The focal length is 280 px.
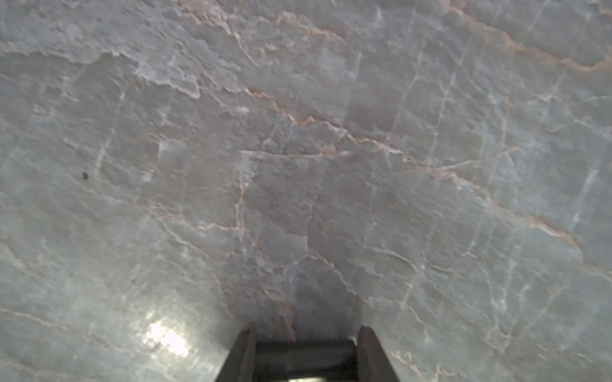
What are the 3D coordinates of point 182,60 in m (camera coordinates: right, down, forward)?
(-0.039, -0.038, 0.086)

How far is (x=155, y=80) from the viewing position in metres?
0.086

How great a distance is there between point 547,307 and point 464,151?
2.67 inches

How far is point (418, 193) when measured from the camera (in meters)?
0.099

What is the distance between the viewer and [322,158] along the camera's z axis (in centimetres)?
9.4

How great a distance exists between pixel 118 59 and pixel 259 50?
0.043 meters

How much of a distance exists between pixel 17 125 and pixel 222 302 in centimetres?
8.2

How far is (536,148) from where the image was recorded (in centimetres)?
10.2

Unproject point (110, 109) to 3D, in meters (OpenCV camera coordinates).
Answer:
(-0.061, -0.024, 0.085)

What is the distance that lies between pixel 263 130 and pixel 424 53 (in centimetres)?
5.9

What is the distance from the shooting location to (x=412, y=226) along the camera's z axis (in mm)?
100

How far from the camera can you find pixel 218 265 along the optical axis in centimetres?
9.4

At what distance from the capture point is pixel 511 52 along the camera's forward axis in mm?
97

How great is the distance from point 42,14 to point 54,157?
3.9 centimetres

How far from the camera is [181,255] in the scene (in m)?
0.093

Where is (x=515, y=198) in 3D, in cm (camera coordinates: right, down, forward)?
(7.6, 0.3, 10.4)

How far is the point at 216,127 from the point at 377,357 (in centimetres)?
8.1

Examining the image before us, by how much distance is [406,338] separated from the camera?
0.105 metres
